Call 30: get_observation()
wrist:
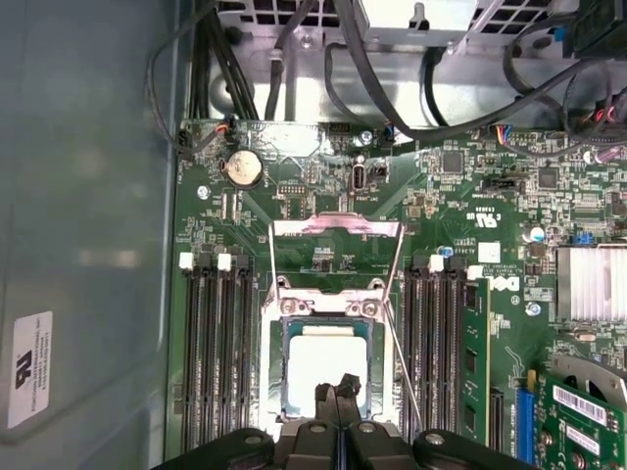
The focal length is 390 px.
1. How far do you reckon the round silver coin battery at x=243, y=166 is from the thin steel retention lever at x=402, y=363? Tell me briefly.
It comes to 145 mm.
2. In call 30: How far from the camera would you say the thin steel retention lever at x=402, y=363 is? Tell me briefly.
Depth: 222 mm.
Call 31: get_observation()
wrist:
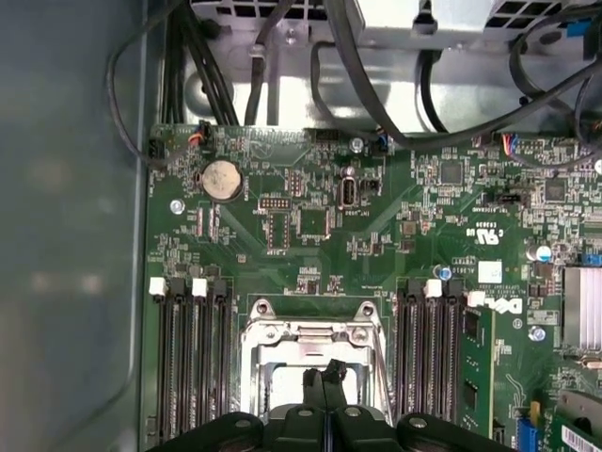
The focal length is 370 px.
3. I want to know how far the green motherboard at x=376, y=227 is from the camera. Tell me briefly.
Its depth is about 201 mm.
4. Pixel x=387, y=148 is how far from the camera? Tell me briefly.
Close to 198 mm.
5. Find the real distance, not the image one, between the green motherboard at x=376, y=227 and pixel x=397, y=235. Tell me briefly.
Somewhere around 12 mm.
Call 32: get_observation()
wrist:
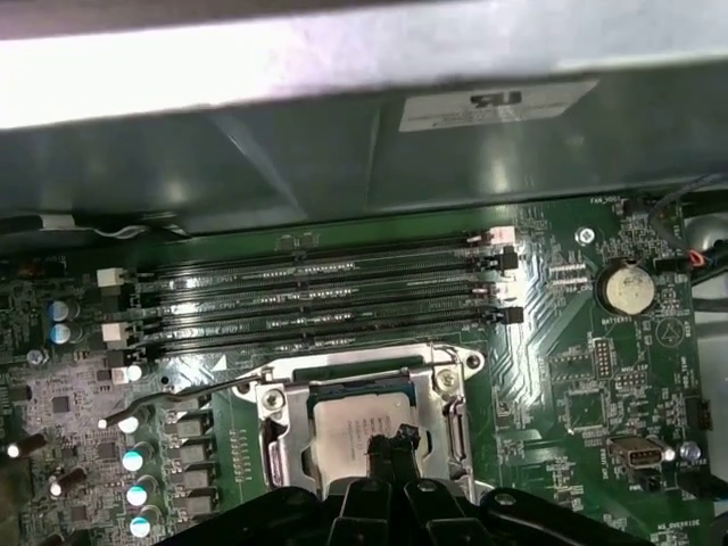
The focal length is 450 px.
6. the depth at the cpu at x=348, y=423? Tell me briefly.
It's about 178 mm away.
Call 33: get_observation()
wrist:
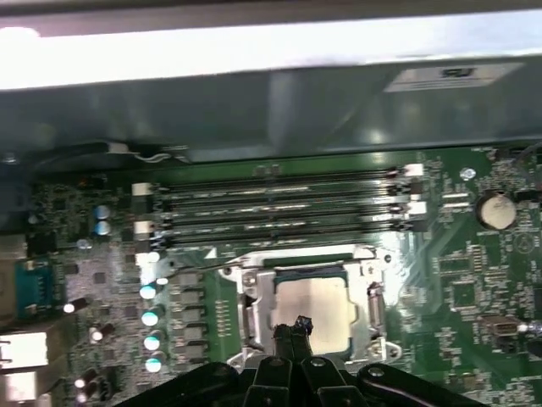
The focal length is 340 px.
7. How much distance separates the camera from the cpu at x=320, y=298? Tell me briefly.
191 mm or so.
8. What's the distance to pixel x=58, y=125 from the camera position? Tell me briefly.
Depth: 115 mm.
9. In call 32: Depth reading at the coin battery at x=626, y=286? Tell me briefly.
183 mm from the camera.
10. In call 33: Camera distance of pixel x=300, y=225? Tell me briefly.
Around 198 mm.
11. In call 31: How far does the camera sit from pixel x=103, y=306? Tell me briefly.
162 mm, roughly.
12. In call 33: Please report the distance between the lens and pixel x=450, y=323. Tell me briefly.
201 mm from the camera.
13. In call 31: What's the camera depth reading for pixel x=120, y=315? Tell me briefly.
About 178 mm.
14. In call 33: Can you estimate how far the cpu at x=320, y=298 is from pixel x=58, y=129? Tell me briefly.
Straight line: 150 mm.
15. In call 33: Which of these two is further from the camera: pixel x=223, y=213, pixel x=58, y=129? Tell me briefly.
Pixel x=223, y=213, by depth.
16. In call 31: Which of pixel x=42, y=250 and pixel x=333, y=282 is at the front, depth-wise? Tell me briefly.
Should be pixel x=42, y=250.
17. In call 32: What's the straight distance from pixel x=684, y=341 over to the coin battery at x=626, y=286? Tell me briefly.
The distance is about 38 mm.
